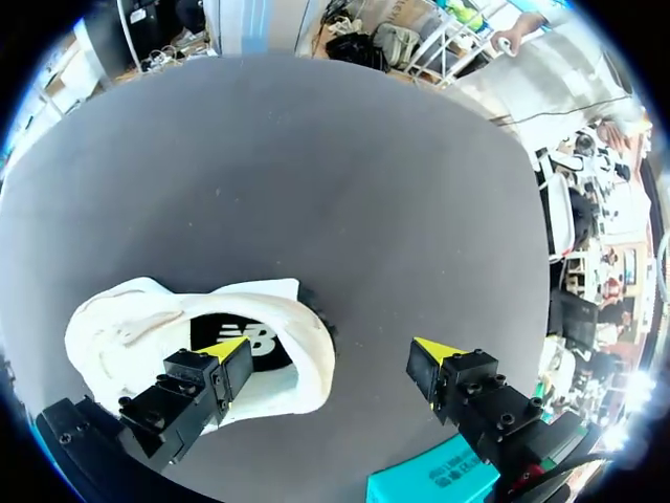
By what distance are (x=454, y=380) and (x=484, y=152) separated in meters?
0.437

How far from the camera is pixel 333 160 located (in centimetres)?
22.8

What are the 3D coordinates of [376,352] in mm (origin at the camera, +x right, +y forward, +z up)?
(49, 228, -107)

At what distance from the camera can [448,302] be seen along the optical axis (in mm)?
261

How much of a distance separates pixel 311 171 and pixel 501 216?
0.349 m

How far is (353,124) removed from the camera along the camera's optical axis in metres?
0.240

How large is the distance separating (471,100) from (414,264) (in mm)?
671

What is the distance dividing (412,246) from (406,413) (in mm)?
226

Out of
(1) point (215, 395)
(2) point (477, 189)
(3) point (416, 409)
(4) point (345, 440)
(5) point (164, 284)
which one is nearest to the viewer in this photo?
(1) point (215, 395)

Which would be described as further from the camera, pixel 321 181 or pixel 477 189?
pixel 477 189

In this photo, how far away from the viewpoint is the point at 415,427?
0.782 ft

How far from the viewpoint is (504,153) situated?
1.152ft

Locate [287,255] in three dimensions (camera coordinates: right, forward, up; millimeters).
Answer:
(-43, 209, 2)

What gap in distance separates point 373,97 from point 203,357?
34.1 centimetres

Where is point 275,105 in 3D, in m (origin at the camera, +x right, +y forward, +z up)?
(-0.068, 0.213, 0.181)

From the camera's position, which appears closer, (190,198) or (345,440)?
(190,198)

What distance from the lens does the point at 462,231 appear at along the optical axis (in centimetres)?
27.7

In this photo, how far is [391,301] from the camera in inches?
9.31

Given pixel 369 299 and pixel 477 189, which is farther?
pixel 477 189

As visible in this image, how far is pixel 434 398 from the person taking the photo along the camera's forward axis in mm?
73

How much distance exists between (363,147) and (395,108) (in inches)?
4.08

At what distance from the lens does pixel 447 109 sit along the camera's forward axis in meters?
0.302

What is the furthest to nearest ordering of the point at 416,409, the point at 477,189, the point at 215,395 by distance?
the point at 477,189
the point at 416,409
the point at 215,395
